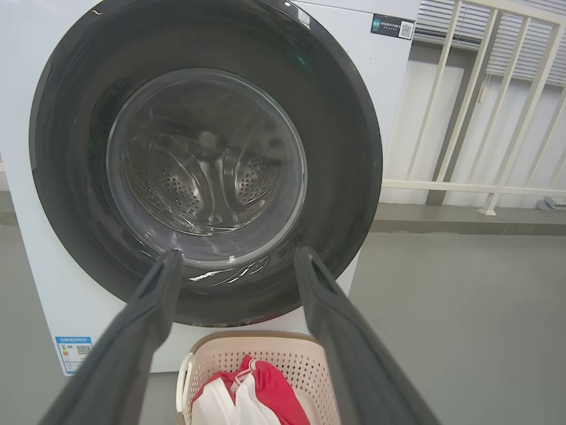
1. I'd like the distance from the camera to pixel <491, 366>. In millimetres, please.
Depth: 773 millimetres.
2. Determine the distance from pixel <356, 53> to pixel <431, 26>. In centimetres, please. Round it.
Roughly 127 centimetres in a straight line.
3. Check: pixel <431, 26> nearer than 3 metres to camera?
yes
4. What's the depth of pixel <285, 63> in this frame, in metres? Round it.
It's roughly 0.39 metres from the lens.
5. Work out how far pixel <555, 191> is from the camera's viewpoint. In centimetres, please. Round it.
Approximately 179 centimetres.
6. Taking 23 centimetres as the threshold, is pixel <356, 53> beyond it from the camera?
yes
